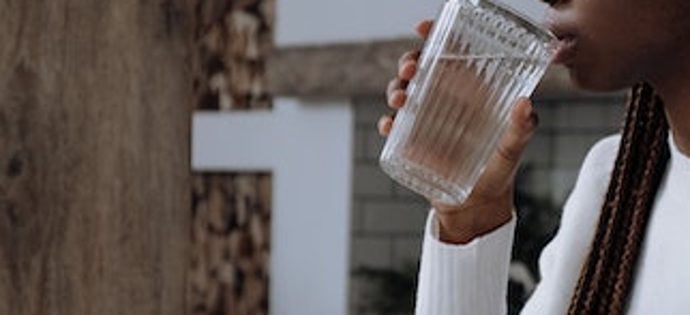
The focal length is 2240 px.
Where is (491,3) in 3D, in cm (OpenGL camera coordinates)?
(10, 11, -155)

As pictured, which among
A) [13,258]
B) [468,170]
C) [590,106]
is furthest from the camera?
[590,106]

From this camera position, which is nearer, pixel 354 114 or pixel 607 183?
pixel 607 183

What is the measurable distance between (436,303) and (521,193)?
2.96 meters

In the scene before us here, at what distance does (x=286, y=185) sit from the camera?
17.8 feet

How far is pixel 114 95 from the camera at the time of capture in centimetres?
303

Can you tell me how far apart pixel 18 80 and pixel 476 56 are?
1454 mm

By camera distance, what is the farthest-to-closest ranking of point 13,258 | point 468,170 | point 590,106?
point 590,106
point 13,258
point 468,170

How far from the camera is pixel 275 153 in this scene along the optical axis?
5.47 meters

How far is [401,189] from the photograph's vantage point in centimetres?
526

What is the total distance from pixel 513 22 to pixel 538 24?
0.04 m

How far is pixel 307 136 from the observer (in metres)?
5.34

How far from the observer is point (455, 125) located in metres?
1.64

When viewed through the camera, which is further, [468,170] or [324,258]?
[324,258]

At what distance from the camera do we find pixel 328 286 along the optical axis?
17.3 ft

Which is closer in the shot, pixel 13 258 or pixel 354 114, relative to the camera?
pixel 13 258

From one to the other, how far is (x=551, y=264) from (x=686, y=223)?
19 centimetres

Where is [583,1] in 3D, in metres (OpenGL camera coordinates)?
(0.17, 0.11, -1.60)

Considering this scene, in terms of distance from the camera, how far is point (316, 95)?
5201mm

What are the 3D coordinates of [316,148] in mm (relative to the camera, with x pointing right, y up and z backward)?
(-68, 20, -5310)

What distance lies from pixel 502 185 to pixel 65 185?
4.26ft

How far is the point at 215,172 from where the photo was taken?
18.8 ft

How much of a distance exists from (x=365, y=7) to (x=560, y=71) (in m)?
0.86
